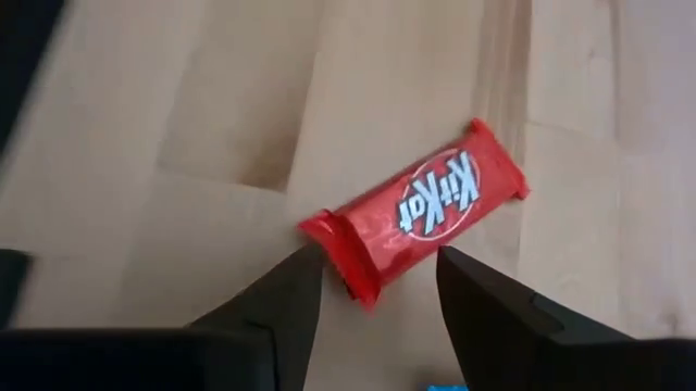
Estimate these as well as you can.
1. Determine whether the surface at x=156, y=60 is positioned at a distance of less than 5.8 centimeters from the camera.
no
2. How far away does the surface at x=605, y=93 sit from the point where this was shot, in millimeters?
Roughly 164 millimeters from the viewpoint.
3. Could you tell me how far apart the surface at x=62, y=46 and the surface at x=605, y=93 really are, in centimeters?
Close to 22.7 centimeters.
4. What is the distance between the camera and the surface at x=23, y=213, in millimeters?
113 millimeters, roughly.
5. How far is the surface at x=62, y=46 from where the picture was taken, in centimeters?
12.6 centimeters or so.
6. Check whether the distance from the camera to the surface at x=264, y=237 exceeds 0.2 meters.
no
